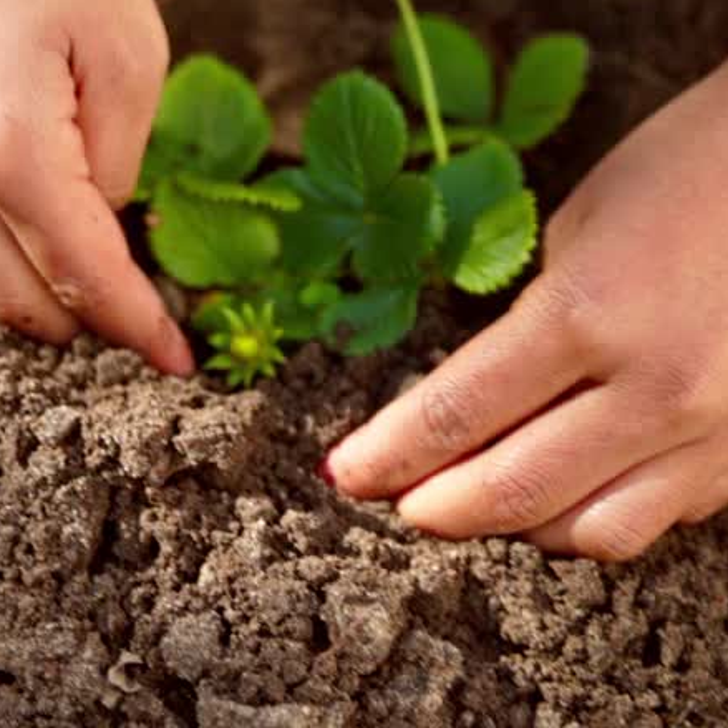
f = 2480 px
What's the camera depth reading for point 282,480?
Options: 30.2 centimetres | 14.2 centimetres | 64.3 centimetres
64.3 centimetres
Estimate the true distance between the seedling located at 354,184 and point 272,388.
Options: 14.0 centimetres | 6.4 centimetres
6.4 centimetres
Guess how far the seedling located at 354,184 is from the lens.
Options: 176.0 centimetres | 110.2 centimetres | 69.0 centimetres
69.0 centimetres
